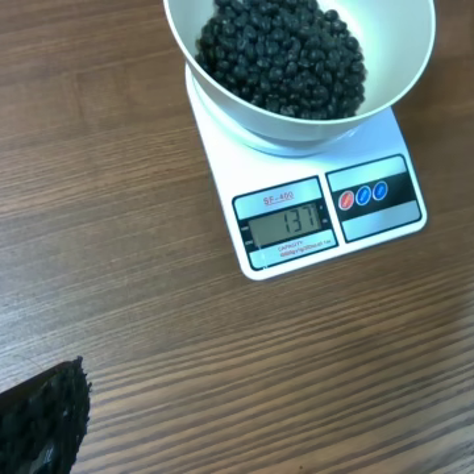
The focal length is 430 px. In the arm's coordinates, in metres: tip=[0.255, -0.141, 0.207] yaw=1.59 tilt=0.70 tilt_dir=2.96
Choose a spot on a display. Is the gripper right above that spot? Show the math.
Display: pixel (296, 221)
Where the gripper would land: (244, 352)
Error right in the picture ~ 0.034 m
Error up in the picture ~ 0.094 m
Picture right, in the arm's axes = (cos(yaw), sin(yaw)) = (cos(1.59), sin(1.59)) = (-0.019, 1.000)
Picture up, in the arm's axes = (-sin(yaw), cos(yaw)) = (-1.000, -0.019)
Move = error right * picture right + error up * picture up = 0.034 * (-0.019, 1.000) + 0.094 * (-1.000, -0.019) = (-0.095, 0.032) m
New position = tip + move = (0.255, -0.141) + (-0.095, 0.032) = (0.160, -0.109) m
Distance to move = sqrt((-0.095)**2 + 0.032**2) = 0.100 m
Lined up (within 0.02 m)? 0.100 >= 0.02, so no
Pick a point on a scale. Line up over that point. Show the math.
Scale: pixel (323, 202)
Where the gripper would land: (244, 352)
Error right in the picture ~ 0.053 m
Error up in the picture ~ 0.110 m
Picture right, in the arm's axes = (cos(yaw), sin(yaw)) = (cos(1.59), sin(1.59)) = (-0.019, 1.000)
Picture up, in the arm's axes = (-sin(yaw), cos(yaw)) = (-1.000, -0.019)
Move = error right * picture right + error up * picture up = 0.053 * (-0.019, 1.000) + 0.110 * (-1.000, -0.019) = (-0.111, 0.051) m
New position = tip + move = (0.255, -0.141) + (-0.111, 0.051) = (0.144, -0.090) m
Distance to move = sqrt((-0.111)**2 + 0.051**2) = 0.122 m
Lined up already (within 0.02 m)? 0.122 >= 0.02, so no
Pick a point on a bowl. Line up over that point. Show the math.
Bowl: pixel (393, 25)
Where the gripper would land: (244, 352)
Error right in the picture ~ 0.093 m
Error up in the picture ~ 0.229 m
Picture right, in the arm's axes = (cos(yaw), sin(yaw)) = (cos(1.59), sin(1.59)) = (-0.019, 1.000)
Picture up, in the arm's axes = (-sin(yaw), cos(yaw)) = (-1.000, -0.019)
Move = error right * picture right + error up * picture up = 0.093 * (-0.019, 1.000) + 0.229 * (-1.000, -0.019) = (-0.231, 0.089) m
New position = tip + move = (0.255, -0.141) + (-0.231, 0.089) = (0.024, -0.052) m
Distance to move = sqrt((-0.231)**2 + 0.089**2) = 0.248 m
Lined up already (within 0.02 m)? 0.248 >= 0.02, so no
